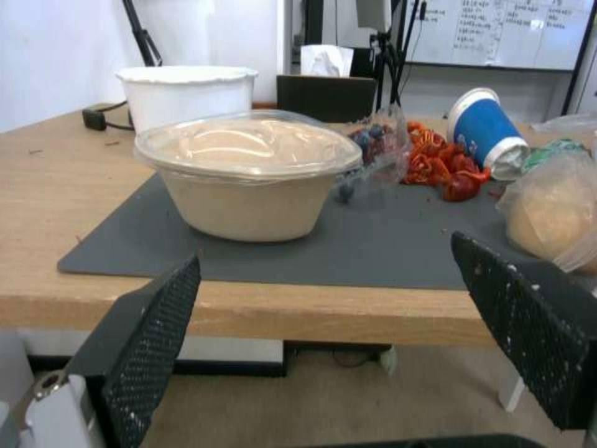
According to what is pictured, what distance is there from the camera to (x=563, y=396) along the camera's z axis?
0.231 feet

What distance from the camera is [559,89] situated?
260.1cm

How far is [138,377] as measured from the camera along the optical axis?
0.076 m

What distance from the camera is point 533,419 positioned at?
1.056m

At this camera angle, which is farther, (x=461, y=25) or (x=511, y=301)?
(x=461, y=25)

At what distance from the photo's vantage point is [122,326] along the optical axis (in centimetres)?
7.7

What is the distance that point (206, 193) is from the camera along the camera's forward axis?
0.821 feet

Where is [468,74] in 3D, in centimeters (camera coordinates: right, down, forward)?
(144.7, -96.9, 254.7)

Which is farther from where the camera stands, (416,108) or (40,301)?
(416,108)

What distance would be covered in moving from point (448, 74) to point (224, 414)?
2.590m

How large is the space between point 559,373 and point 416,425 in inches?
43.78

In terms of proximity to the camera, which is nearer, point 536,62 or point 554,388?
point 554,388

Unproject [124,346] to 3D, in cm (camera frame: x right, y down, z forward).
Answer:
(-4.2, 2.2, 7.2)

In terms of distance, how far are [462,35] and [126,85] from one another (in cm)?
257.1

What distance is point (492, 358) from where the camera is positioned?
1.264 m

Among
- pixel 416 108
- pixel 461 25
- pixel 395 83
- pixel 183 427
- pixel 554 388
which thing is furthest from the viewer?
pixel 416 108

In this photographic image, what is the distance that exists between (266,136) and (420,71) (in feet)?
8.533

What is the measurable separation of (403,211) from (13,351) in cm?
132.4

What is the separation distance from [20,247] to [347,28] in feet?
8.713

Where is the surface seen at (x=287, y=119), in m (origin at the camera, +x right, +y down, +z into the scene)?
(-0.012, -0.094, 0.352)

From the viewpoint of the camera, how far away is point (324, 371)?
117.0cm

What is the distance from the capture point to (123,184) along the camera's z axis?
1.292 feet

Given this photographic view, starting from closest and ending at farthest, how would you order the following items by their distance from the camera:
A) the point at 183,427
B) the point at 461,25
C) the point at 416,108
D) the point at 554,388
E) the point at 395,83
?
1. the point at 554,388
2. the point at 183,427
3. the point at 395,83
4. the point at 461,25
5. the point at 416,108
